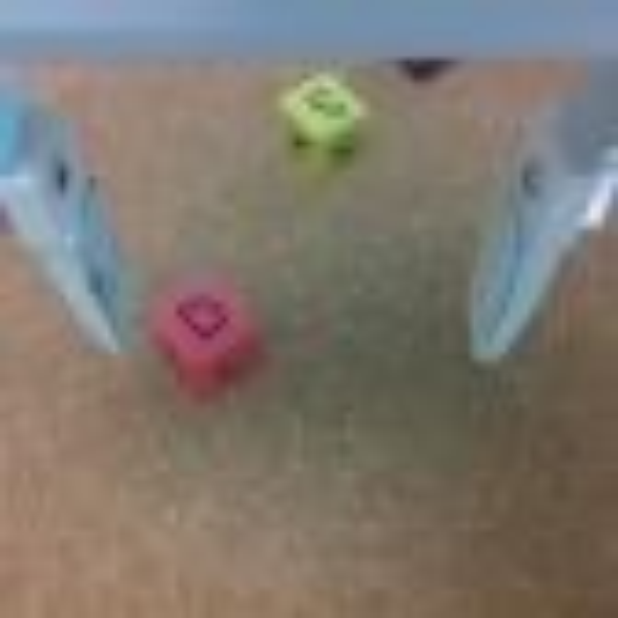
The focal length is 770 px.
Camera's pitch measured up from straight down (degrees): 31
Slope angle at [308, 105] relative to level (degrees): 4
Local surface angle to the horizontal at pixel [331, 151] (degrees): 90
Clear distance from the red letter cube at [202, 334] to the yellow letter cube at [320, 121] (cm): 9.8
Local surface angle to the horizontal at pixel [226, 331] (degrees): 0
